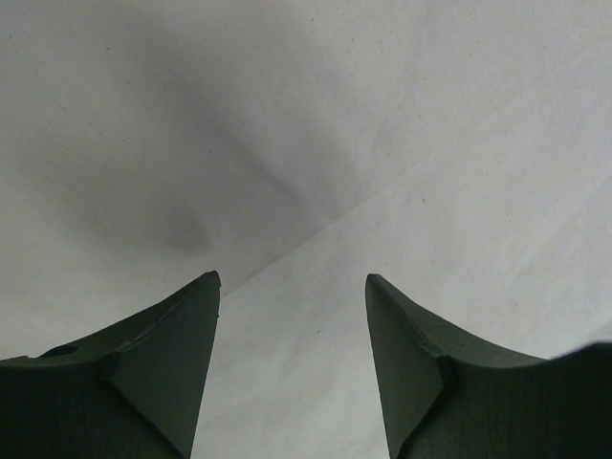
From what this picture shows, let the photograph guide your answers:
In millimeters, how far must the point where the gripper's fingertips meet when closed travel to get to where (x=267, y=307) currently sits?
43

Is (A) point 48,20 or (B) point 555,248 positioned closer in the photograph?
(A) point 48,20

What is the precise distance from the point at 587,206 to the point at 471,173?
0.279 feet

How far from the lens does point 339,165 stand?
0.546ft

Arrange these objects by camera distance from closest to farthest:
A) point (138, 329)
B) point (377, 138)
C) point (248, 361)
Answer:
point (138, 329), point (377, 138), point (248, 361)

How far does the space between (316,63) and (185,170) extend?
0.222 ft

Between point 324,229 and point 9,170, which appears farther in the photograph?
point 324,229

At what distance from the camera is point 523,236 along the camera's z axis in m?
0.209

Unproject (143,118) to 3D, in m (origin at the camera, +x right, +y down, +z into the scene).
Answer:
(-0.062, -0.044, 0.140)

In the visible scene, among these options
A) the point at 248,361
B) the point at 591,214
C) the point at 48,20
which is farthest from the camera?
the point at 591,214

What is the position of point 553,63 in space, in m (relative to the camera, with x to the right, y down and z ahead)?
(0.114, -0.080, 0.173)

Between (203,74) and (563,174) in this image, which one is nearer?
(203,74)

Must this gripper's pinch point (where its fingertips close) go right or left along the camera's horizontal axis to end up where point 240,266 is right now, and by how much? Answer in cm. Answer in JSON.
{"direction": "left", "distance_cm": 2.5}

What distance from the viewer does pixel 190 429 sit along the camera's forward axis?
0.113 meters

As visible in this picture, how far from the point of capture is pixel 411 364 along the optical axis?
8.4cm

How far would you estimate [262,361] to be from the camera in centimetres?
19.8

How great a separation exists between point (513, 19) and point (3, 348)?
0.865ft

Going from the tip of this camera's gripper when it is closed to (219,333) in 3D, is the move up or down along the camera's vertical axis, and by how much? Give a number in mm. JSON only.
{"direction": "down", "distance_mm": 30}

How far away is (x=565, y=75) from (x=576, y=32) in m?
0.018

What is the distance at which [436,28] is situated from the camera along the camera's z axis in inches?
6.05

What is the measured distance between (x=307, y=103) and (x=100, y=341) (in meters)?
0.114

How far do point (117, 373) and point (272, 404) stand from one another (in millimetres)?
159

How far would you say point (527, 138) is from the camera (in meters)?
0.185

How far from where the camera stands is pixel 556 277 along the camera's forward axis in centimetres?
22.9

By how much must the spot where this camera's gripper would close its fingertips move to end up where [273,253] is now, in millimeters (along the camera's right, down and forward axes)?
(-10, -10, 26)

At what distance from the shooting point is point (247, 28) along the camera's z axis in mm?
137

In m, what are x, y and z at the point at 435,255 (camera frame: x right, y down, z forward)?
(0.067, 0.012, 0.199)
